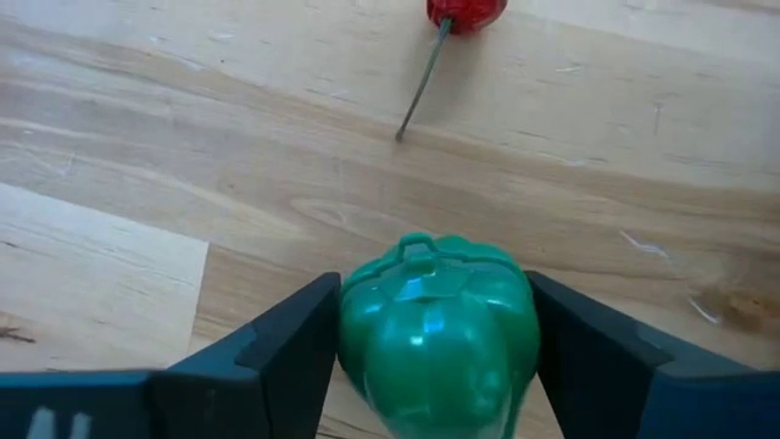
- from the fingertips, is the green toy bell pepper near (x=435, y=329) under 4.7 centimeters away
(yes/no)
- Yes
